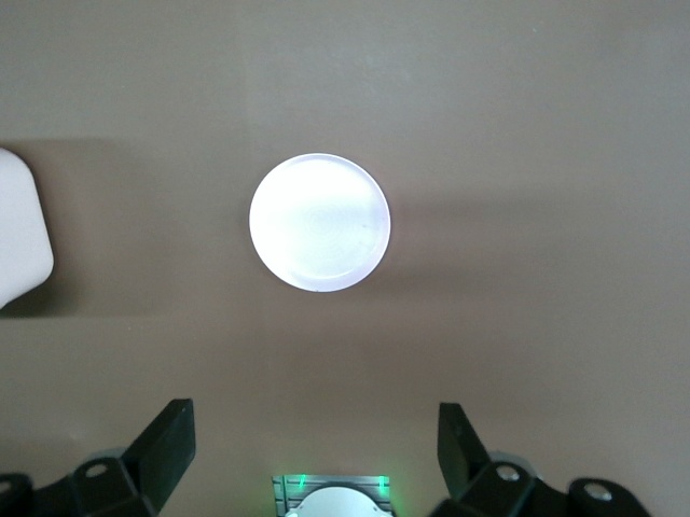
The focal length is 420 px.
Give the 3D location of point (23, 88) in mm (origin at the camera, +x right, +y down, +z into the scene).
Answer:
(-422, -224, 538)

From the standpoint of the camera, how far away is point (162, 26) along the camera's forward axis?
50.4 cm

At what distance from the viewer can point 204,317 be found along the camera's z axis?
61.9 centimetres

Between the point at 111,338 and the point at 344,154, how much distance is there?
0.456 m

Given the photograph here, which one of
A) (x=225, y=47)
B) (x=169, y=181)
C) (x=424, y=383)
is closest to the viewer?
(x=225, y=47)

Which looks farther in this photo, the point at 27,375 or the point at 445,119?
the point at 27,375

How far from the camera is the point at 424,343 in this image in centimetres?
60.4

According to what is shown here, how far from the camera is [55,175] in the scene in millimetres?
570

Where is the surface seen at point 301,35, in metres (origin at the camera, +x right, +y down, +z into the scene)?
(-0.055, -0.270, 0.496)

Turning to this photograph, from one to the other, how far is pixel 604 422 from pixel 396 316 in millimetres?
359

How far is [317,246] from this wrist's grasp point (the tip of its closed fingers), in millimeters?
413

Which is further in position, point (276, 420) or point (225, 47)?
point (276, 420)

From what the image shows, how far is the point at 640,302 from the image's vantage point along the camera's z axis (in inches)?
22.17

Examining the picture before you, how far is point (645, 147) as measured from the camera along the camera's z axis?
1.659 feet

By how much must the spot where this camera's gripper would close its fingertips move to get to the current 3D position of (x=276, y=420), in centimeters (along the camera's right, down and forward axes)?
(-10.3, 19.6, 50.0)

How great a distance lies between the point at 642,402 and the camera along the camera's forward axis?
1.993 feet

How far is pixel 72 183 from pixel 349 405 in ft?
1.680

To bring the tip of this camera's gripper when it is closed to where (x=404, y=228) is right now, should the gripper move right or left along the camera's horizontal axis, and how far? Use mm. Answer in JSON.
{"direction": "right", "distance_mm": 87}

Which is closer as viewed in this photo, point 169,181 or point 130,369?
point 169,181

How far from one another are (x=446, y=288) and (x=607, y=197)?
0.232 metres

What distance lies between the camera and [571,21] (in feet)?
1.548

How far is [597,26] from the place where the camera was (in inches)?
18.56

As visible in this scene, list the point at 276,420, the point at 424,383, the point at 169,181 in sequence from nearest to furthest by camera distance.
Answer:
the point at 169,181
the point at 424,383
the point at 276,420

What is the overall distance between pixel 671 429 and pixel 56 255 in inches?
37.25

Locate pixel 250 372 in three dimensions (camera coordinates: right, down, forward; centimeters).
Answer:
(-14.9, 17.2, 64.0)

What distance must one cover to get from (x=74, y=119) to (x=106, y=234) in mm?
157

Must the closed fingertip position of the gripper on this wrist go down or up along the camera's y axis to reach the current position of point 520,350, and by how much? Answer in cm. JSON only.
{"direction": "down", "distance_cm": 7.0}
